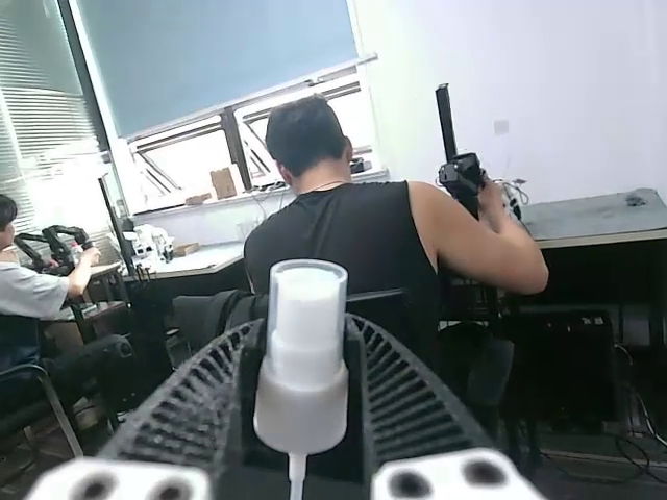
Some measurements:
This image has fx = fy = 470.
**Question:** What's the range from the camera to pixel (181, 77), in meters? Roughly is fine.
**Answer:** 2.40 m, roughly.

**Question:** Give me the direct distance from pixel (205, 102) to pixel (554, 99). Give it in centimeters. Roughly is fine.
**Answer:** Close to 159 cm.

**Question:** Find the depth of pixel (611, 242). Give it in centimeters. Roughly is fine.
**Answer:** 127 cm.

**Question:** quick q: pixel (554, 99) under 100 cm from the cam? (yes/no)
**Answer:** no

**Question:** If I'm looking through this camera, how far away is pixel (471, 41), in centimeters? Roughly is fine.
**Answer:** Maybe 165 cm.

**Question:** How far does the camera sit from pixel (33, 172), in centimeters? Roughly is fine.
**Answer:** The camera is 245 cm from pixel (33, 172).

